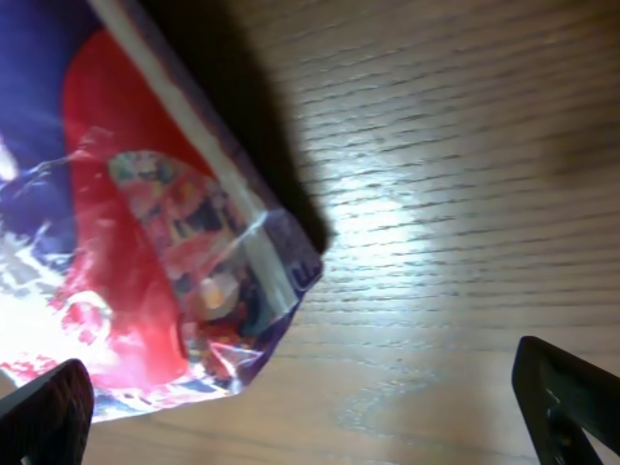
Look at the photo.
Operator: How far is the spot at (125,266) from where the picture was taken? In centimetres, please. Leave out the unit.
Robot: 11.6
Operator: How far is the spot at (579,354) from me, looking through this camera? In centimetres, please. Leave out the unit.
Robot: 14.8
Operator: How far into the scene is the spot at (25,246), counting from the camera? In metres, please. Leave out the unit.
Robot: 0.117
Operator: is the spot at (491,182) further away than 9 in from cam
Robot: No
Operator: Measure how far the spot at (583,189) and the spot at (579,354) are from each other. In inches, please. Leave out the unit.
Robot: 2.6
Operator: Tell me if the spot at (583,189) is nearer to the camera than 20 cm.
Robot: Yes
